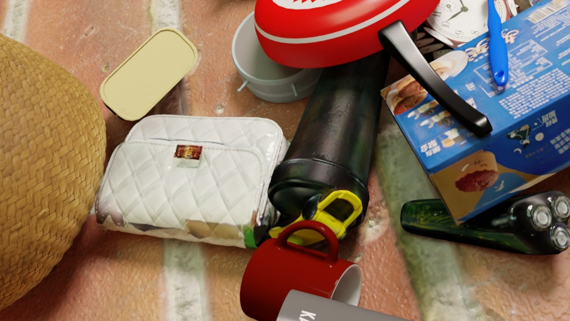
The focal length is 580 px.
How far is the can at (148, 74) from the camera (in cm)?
68.8
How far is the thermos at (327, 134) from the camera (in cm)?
57.6
